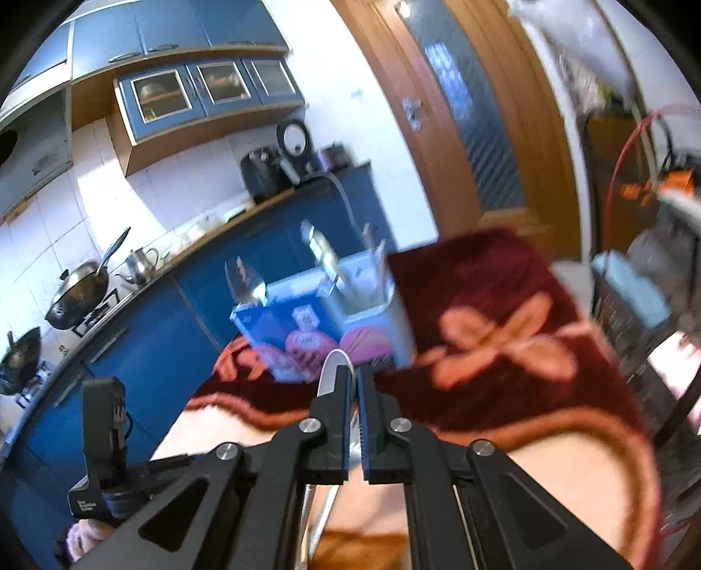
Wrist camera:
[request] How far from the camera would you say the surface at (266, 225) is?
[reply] around 937 millimetres
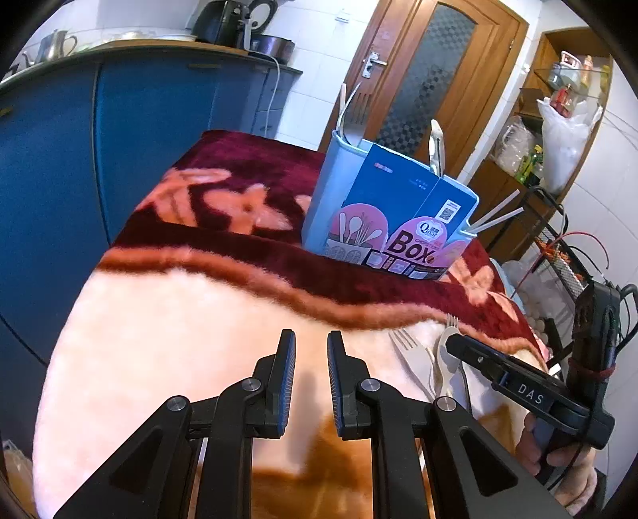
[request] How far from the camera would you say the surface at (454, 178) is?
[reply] around 1288 millimetres
